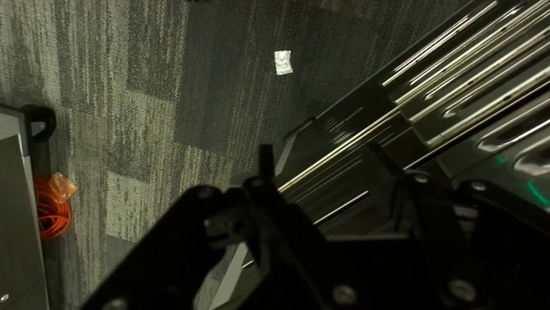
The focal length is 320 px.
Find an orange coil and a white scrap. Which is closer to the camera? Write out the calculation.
Orange coil: pixel (53, 215), depth ≈ 126.1 cm
White scrap: pixel (283, 62), depth ≈ 89.8 cm
Comparison: 89.8 < 126.1
Closer to the camera: white scrap
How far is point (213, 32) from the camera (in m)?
0.913
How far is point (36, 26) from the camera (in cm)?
104.0
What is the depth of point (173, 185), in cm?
111.5
